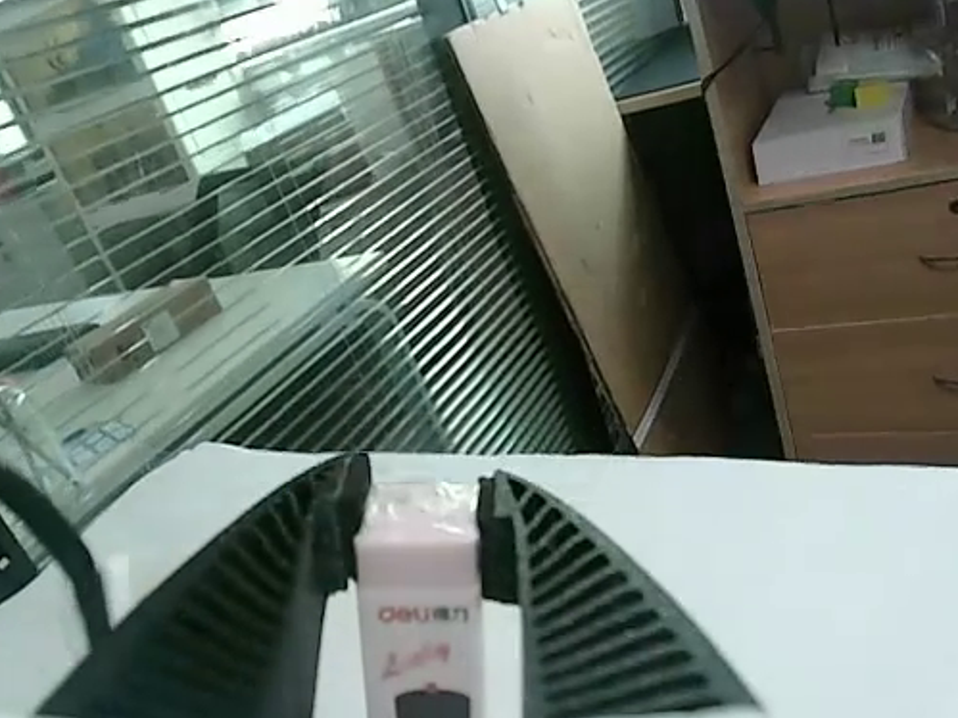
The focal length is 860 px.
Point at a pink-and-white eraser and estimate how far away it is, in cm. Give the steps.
Position in the image: (417, 667)
Edge pixels: (364, 655), (483, 648)
Size in the image = √((483 − 364)² + (655 − 648)²) = 119 px
Actual size ≈ 1.8 cm
Distance = focal length × actual size / size in the image = 860 × 1.8 / 119 = 13.0 cm
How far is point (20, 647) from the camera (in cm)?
60.4
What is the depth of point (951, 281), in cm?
109.5
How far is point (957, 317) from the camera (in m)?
1.115
